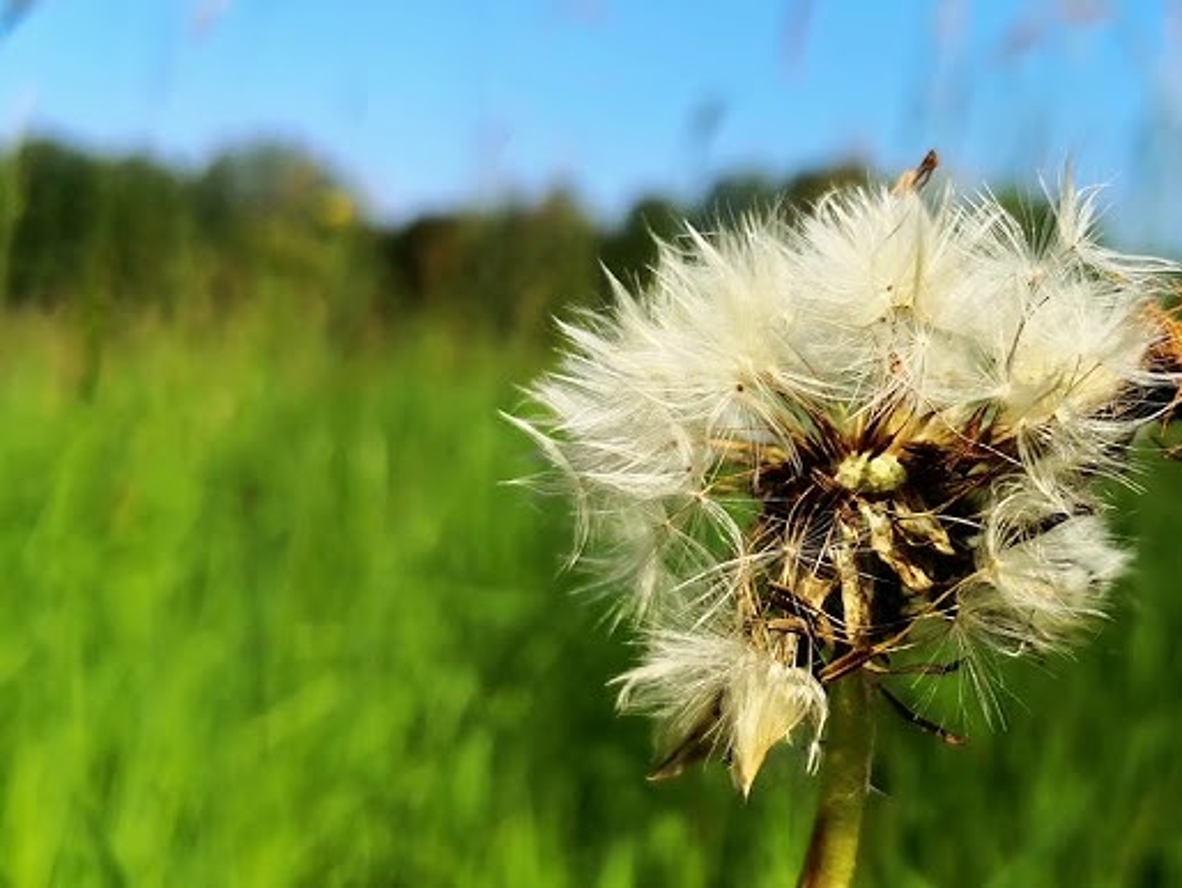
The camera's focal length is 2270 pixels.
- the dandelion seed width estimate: 37 mm
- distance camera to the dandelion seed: 136 mm
